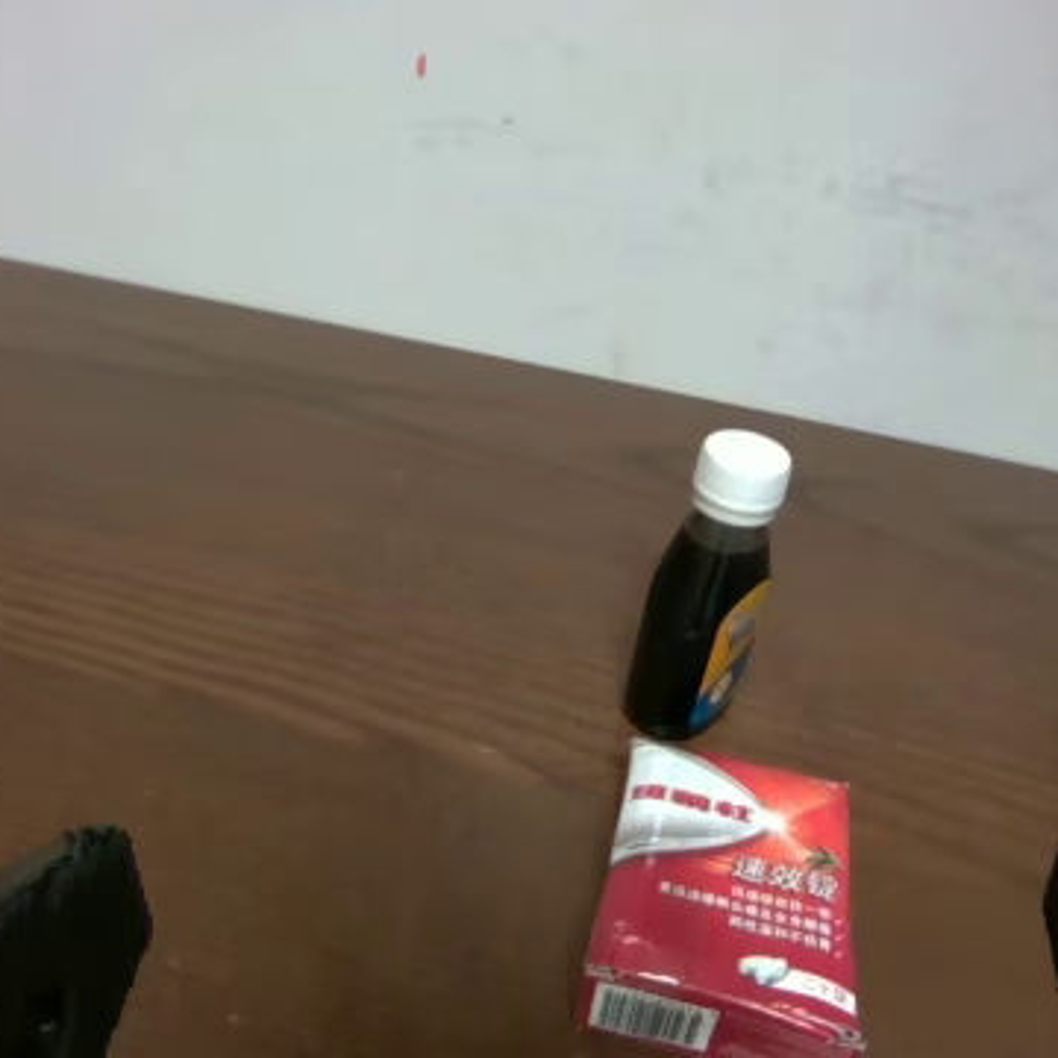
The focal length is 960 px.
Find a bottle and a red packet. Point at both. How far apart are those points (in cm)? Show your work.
Bottle: at (706, 592), depth ≈ 32.1 cm
Red packet: at (721, 953), depth ≈ 23.8 cm
Offset across the image ≈ 8.6 cm
Depth offset = 32.1 - 23.8 = 8.3 cm
Total distance = sqrt(offset across the image^2 + depth offset^2) = sqrt(8.6^2 + 8.3^2) = 12.0 cm
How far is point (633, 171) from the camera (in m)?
0.54
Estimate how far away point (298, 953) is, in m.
0.26
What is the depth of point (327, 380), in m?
0.56
